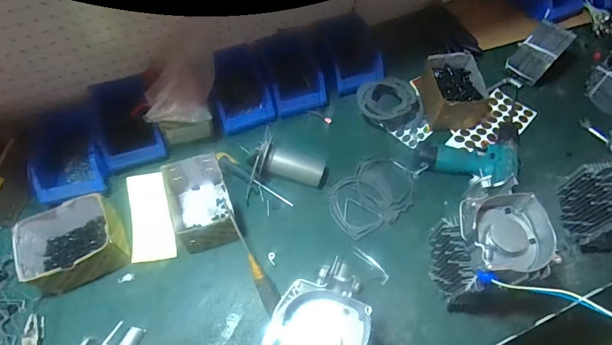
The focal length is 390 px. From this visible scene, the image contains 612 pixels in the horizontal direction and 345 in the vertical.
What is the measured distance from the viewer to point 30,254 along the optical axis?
0.66 m

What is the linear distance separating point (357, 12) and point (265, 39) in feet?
0.78

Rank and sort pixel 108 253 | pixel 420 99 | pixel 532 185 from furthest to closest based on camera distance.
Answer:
1. pixel 420 99
2. pixel 532 185
3. pixel 108 253

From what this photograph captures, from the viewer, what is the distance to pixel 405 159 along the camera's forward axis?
817 millimetres

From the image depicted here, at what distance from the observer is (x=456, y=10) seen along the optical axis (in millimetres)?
1069

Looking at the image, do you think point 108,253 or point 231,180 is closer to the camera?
point 108,253

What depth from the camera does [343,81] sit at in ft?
2.83

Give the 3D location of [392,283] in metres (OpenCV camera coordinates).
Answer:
(0.155, 0.198, 0.699)

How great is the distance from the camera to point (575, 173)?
698mm

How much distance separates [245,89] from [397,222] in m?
0.43

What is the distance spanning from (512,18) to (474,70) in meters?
0.23

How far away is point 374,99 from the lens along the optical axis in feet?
2.72

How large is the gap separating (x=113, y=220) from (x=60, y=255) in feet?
0.41

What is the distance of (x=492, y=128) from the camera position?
33.68 inches

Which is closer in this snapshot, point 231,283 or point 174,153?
point 231,283

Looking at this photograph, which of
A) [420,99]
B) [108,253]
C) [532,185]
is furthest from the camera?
[420,99]

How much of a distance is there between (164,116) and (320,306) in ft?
1.47

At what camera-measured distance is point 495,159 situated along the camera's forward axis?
77.3 cm

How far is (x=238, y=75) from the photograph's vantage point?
0.85 metres

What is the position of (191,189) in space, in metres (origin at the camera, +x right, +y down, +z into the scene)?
(-0.227, 0.033, 0.777)

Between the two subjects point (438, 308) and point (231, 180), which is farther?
point (231, 180)

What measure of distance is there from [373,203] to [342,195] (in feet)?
0.20

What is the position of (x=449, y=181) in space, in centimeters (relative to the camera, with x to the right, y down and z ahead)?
(28.7, 1.8, 78.4)
